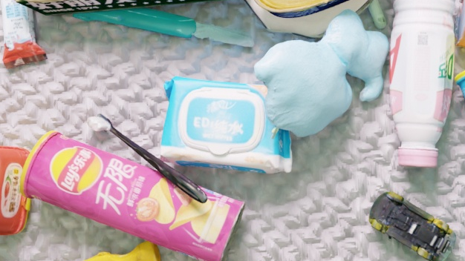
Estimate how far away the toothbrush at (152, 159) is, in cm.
67.6
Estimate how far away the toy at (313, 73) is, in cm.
68.6
